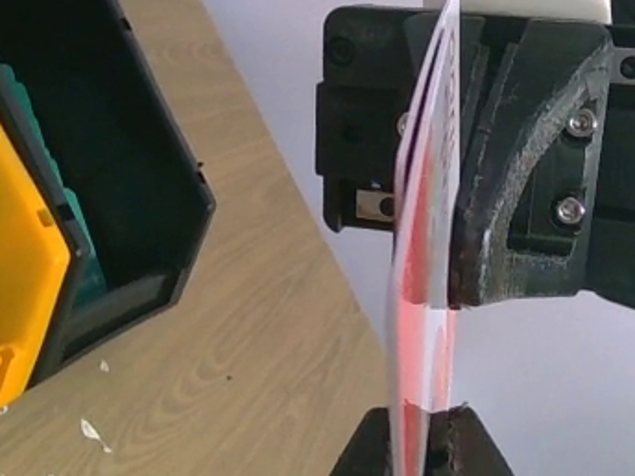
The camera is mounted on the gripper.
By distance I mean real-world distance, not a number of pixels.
(1) Can you measure the spot at (604, 384) to the spot at (515, 128)? Round it.
Solution: About 27 in.
(2) Tell me whether the spot at (493, 384) is closer to the camera than the spot at (587, 152). Reply YES or NO.
Solution: NO.
(3) quick q: the spot at (43, 85) under 20 in from the cam? Reply YES or NO.
Solution: YES.
(4) please estimate depth for the spot at (346, 139)
Round it.
Solution: About 8 in.
